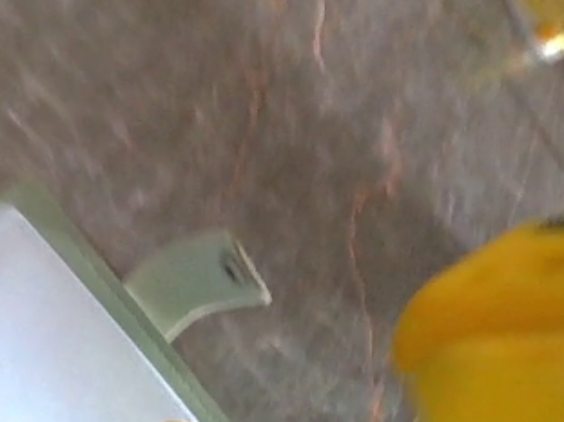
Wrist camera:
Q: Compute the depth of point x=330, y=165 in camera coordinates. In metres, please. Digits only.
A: 0.288
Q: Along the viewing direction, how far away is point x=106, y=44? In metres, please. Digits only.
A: 0.218
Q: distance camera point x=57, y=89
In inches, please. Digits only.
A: 7.9
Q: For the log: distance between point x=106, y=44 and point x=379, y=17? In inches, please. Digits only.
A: 6.7
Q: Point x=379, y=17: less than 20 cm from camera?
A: nope
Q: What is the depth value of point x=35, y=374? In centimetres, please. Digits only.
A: 16.3
